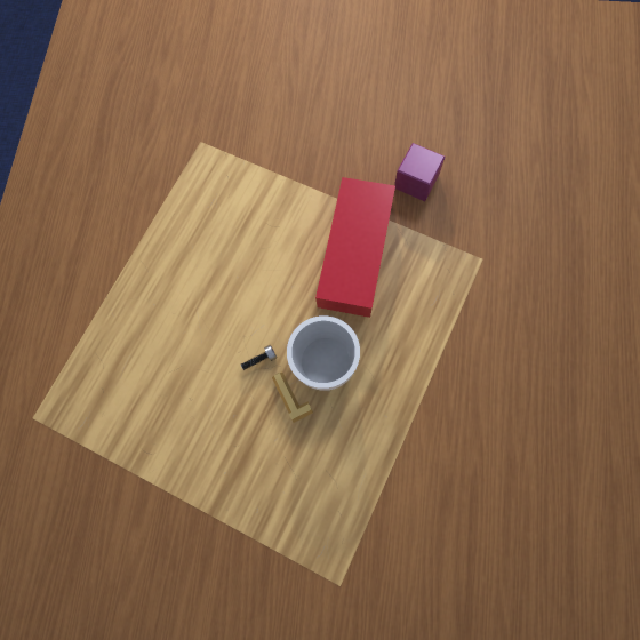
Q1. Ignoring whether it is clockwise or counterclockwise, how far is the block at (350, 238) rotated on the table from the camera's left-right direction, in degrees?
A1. 78

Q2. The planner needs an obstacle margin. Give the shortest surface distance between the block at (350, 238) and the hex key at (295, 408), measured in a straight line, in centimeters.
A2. 5.6

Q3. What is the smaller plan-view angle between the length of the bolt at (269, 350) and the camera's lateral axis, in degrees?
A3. 27

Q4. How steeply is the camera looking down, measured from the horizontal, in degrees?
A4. 75

